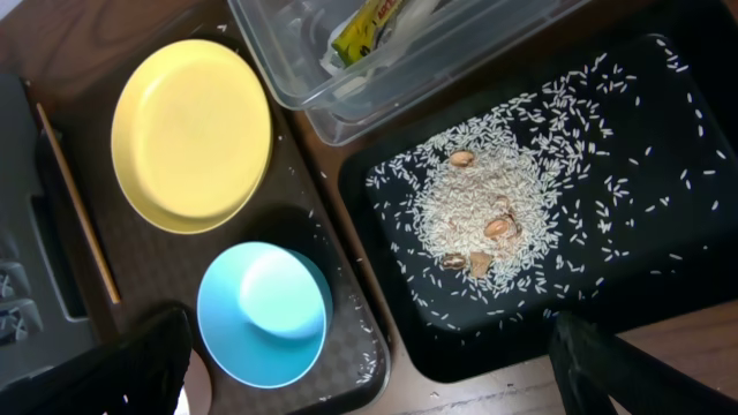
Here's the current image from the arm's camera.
What's the depth of the spot at 616,280 in this frame? Answer in a sentence.
The range from the camera to the spot at 616,280 is 27.1 cm.
What's the depth of the spot at 89,96 in this frame? Answer in a sentence.
The range from the camera to the spot at 89,96 is 41.2 cm.
What's the depth of the spot at 170,131 in this frame? Answer in a sentence.
The range from the camera to the spot at 170,131 is 38.2 cm.
What's the depth of the spot at 215,349 in this frame? Answer in a sentence.
The range from the camera to the spot at 215,349 is 32.6 cm.
What's the depth of the spot at 552,205 in this frame? Answer in a sentence.
The range from the camera to the spot at 552,205 is 28.1 cm.
What's the depth of the spot at 667,224 in this frame? Answer in a sentence.
The range from the camera to the spot at 667,224 is 26.2 cm.
Give me the range from the camera to the spot at 54,231. Answer in a sentence.
The image puts the spot at 54,231 at a depth of 41.2 cm.
